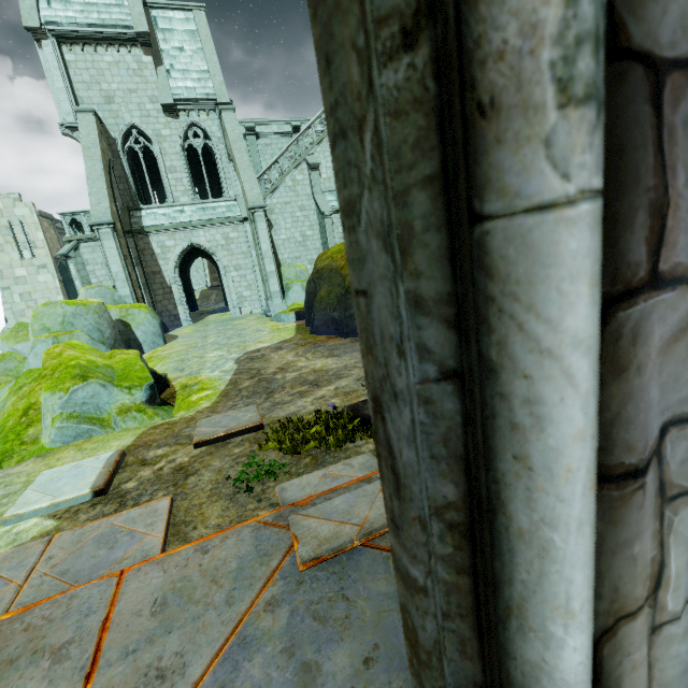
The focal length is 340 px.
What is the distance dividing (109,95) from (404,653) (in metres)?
26.1

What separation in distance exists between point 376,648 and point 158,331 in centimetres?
1586

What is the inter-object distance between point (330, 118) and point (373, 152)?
3.0 inches

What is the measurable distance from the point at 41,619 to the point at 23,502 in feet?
7.76

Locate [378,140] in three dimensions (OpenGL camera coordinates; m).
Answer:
(0.03, 0.19, -0.32)

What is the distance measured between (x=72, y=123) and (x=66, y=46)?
372 cm

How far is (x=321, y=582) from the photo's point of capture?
92.0 inches

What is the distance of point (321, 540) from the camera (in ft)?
8.67

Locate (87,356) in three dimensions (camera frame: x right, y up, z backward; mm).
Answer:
(-6137, -296, -8234)

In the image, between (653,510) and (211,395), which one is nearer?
(653,510)

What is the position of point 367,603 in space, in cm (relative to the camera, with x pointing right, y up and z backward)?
(14, -162, -215)

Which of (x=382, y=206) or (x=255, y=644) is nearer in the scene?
(x=382, y=206)

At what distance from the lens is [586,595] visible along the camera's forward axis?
345 millimetres

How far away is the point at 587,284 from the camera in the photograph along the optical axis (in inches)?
10.6

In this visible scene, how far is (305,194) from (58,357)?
1969 centimetres

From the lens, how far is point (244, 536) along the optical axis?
2.85 m

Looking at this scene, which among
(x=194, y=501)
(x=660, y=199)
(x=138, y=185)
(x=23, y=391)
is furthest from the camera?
(x=138, y=185)

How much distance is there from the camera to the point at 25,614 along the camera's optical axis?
247 centimetres

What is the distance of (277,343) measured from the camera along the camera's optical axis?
12.1 metres

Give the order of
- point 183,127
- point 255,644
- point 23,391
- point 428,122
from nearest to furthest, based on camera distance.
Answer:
1. point 428,122
2. point 255,644
3. point 23,391
4. point 183,127

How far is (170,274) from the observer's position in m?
20.4

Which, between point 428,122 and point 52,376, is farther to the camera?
point 52,376

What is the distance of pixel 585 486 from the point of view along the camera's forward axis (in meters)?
0.31
